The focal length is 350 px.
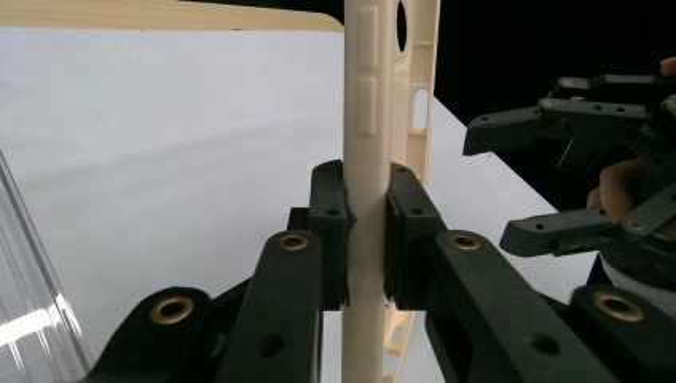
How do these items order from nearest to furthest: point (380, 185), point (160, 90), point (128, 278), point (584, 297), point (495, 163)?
point (584, 297) → point (380, 185) → point (128, 278) → point (160, 90) → point (495, 163)

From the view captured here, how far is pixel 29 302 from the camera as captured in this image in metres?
0.173

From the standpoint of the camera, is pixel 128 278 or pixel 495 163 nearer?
pixel 128 278

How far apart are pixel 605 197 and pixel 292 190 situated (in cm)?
22.1

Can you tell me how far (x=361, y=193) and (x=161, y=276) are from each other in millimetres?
170

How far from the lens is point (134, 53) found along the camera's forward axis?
0.319 m

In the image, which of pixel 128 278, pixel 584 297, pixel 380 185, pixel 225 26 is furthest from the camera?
pixel 225 26

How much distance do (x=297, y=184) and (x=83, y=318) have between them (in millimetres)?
178

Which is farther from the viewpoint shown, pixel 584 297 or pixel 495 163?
pixel 495 163

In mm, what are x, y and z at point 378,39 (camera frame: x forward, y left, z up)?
(84, -10, 37)

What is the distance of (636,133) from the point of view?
172 millimetres

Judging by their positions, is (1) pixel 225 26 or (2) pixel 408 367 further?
(1) pixel 225 26

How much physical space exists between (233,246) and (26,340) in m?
0.114

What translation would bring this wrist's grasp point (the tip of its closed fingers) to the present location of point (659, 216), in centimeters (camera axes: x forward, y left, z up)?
(3.7, -12.9, -0.9)

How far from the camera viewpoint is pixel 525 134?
0.614ft

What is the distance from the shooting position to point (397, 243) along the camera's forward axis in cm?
8.4

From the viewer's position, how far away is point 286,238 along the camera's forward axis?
77 mm

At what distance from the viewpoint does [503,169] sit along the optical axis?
0.529 metres

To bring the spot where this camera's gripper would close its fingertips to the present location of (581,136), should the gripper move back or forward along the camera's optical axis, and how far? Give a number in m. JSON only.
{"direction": "forward", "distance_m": 0.073}

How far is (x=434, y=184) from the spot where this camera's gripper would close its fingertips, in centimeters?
31.9

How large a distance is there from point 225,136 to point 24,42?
165 mm

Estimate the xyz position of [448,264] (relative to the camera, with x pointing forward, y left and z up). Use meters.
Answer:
(0.069, -0.022, -0.014)

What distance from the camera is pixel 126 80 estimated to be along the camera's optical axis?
0.294m

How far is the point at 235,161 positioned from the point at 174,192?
5.9 centimetres

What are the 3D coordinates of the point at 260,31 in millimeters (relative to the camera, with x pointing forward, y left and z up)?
(453, 101, 211)

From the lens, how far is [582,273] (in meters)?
0.443

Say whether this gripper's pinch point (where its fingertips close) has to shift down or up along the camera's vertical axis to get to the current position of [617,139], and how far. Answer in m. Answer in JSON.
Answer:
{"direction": "up", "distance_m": 0.029}
